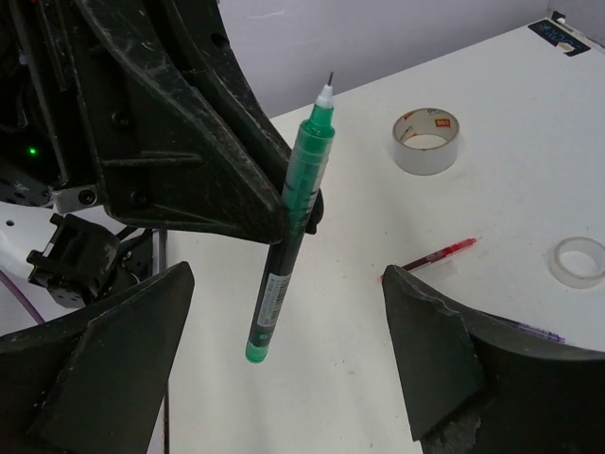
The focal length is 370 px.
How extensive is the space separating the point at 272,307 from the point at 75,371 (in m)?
0.070

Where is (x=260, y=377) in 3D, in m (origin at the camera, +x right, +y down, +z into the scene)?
(-0.045, 0.156, 0.396)

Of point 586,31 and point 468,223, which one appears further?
point 586,31

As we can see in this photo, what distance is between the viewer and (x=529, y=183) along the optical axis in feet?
1.466

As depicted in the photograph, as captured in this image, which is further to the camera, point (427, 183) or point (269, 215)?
point (427, 183)

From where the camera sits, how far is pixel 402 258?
43.4 centimetres

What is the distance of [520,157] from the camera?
0.472 m

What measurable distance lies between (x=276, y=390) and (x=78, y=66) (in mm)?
346

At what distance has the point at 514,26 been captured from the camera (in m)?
0.665

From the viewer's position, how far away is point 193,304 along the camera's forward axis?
470mm

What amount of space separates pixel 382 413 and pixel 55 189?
32.7 cm

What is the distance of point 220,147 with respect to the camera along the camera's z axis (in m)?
0.108

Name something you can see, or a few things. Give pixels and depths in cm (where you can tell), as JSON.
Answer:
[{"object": "thin red pen", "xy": [437, 256], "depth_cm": 41.7}, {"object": "smaller clear tape roll", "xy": [579, 262]}, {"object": "beige tape roll", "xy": [426, 141]}]

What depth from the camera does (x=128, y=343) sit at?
9.4 cm

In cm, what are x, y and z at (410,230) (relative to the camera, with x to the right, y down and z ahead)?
(13.2, -0.3, 45.2)

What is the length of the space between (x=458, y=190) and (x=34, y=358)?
1.568 ft

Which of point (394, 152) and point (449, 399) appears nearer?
point (449, 399)

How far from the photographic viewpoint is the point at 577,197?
16.57 inches
